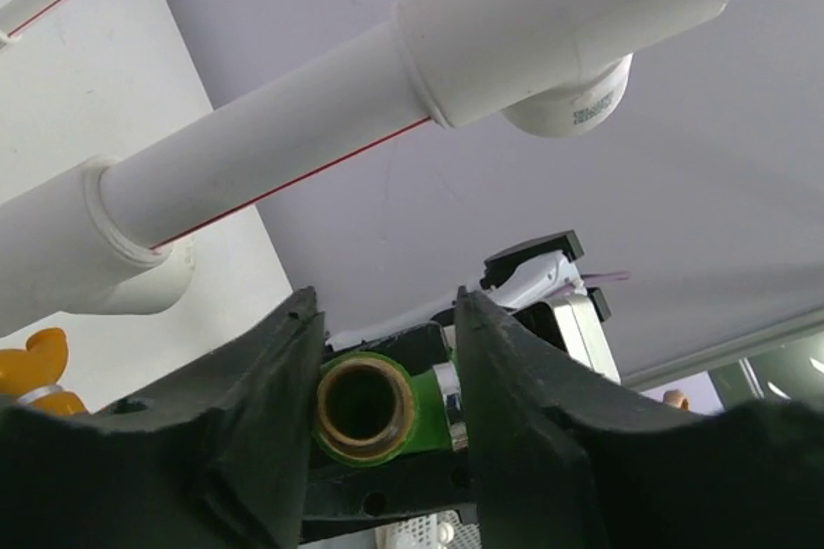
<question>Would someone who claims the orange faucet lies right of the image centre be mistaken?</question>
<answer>yes</answer>
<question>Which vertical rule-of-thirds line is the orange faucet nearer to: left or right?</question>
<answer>left</answer>
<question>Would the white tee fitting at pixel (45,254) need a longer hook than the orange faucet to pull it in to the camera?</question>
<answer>no</answer>
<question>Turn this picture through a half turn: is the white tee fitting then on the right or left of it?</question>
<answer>right</answer>
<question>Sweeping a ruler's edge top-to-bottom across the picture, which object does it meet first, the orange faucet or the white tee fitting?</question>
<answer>the white tee fitting</answer>
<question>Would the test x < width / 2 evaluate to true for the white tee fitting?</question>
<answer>yes</answer>
